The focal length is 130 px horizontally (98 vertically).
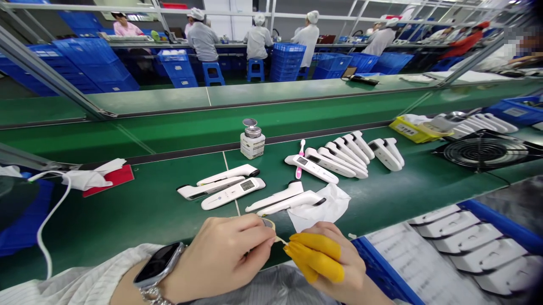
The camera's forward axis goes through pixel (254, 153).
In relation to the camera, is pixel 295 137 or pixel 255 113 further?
pixel 255 113

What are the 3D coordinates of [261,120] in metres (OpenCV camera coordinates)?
(0.030, -0.185, 0.560)

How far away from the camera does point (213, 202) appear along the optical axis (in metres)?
0.29

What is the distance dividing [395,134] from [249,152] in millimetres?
594

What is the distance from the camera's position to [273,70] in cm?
251.5

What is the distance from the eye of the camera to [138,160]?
0.39 meters

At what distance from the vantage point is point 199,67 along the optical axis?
266.6 cm

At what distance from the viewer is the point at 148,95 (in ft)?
2.38

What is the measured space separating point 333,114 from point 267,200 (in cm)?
60.3

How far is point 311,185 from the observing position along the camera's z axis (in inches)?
13.34

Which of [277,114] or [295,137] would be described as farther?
[277,114]

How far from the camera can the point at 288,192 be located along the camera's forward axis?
0.963ft

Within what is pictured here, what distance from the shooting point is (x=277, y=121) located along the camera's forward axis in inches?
21.99

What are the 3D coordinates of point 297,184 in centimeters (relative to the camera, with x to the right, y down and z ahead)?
(10.0, 9.8, 31.2)

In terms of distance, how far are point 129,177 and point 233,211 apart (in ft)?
0.98

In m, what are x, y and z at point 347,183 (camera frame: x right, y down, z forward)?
(0.249, 0.106, 0.355)

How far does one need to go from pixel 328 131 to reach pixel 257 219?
0.47 metres

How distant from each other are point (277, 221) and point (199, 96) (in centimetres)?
83.5

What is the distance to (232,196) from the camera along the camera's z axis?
293 mm

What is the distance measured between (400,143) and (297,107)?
0.43 metres
